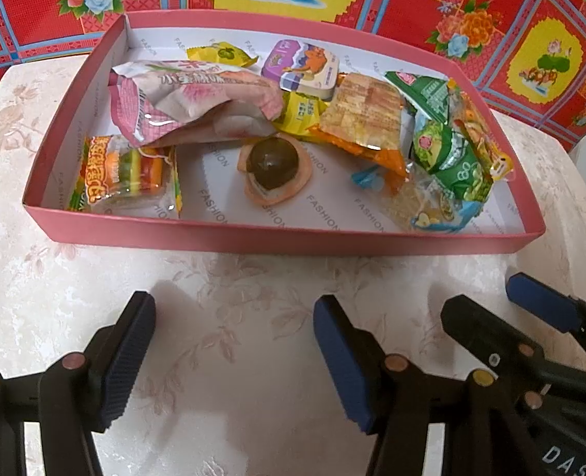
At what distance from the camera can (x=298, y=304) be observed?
13.4 centimetres

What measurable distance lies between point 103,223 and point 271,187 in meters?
0.080

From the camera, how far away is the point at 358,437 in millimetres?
115

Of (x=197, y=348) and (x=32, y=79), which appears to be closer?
(x=197, y=348)

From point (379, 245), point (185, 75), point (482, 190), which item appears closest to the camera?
point (185, 75)

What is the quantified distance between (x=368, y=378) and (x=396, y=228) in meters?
0.102

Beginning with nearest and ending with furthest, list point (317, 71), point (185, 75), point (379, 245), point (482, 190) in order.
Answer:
point (185, 75) → point (379, 245) → point (482, 190) → point (317, 71)

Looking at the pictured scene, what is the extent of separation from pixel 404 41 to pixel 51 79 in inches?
11.01

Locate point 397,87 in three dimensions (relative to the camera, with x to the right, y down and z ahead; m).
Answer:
(0.080, -0.105, 0.202)

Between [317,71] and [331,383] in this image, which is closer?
[331,383]

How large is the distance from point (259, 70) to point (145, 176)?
0.413 feet

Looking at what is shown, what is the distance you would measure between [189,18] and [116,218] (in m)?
0.170

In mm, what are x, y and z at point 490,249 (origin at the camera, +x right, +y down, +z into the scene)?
(120, 9, 163)

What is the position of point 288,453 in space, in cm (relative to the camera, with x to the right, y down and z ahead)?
(0.3, 8.6, 10.6)

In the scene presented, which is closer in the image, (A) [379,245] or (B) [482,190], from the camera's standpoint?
(A) [379,245]

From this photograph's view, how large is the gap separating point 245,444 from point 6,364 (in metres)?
0.107

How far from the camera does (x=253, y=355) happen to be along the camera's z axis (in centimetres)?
12.0

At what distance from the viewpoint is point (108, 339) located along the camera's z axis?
7.8 cm

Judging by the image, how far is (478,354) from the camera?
10.6 cm

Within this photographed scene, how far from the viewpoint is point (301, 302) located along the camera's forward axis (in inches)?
5.31

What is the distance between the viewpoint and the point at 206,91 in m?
0.111

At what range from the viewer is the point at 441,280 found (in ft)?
0.520

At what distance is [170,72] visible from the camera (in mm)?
105
